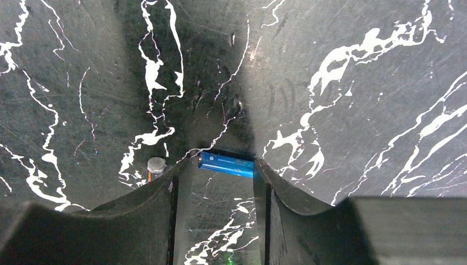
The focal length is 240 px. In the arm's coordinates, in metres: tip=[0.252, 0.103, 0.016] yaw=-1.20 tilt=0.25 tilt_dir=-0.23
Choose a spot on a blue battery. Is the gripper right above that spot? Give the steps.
Blue battery: pixel (222, 164)
Spot straight below the gripper: (221, 163)
Error right in the picture ~ 0.001 m
Error up in the picture ~ 0.002 m
Picture right, in the arm's axes = (cos(yaw), sin(yaw)) = (cos(-1.20), sin(-1.20)) = (0.362, -0.932)
Picture up, in the arm's axes = (-sin(yaw), cos(yaw)) = (0.932, 0.362)
Move = error right * picture right + error up * picture up = 0.001 * (0.362, -0.932) + 0.002 * (0.932, 0.362) = (0.002, 0.000) m
New position = tip + move = (0.252, 0.103) + (0.002, 0.000) = (0.254, 0.103) m
Distance to move = sqrt(0.002**2 + 0.000**2) = 0.002 m
Lined up (within 0.02 m)? 0.002 < 0.02, so yes
